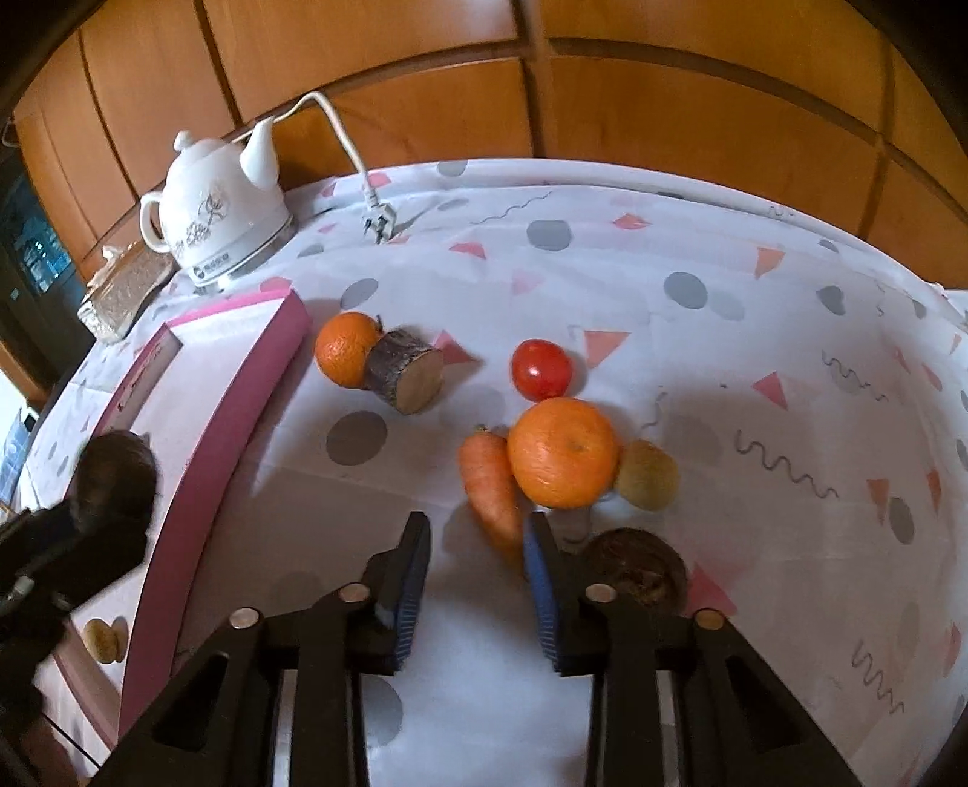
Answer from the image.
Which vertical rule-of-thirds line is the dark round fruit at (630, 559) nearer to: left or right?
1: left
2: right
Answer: 2
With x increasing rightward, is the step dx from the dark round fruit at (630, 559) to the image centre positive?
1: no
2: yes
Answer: 1
